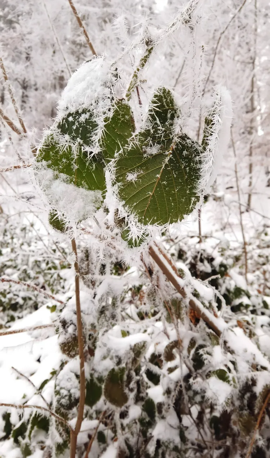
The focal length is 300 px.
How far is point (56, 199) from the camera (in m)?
0.144
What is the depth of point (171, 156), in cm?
14.1
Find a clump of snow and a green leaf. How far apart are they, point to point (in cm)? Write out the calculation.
Clump of snow: at (89, 88), depth ≈ 14.4 cm
Green leaf: at (159, 167), depth ≈ 14.0 cm
Offset across the image ≈ 5.1 cm
Depth offset = 14.4 - 14.0 = 0.4 cm
Total distance = √(offset across the image² + depth offset²) = √(5.1² + 0.4²) = 5.1 cm
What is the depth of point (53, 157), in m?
0.143
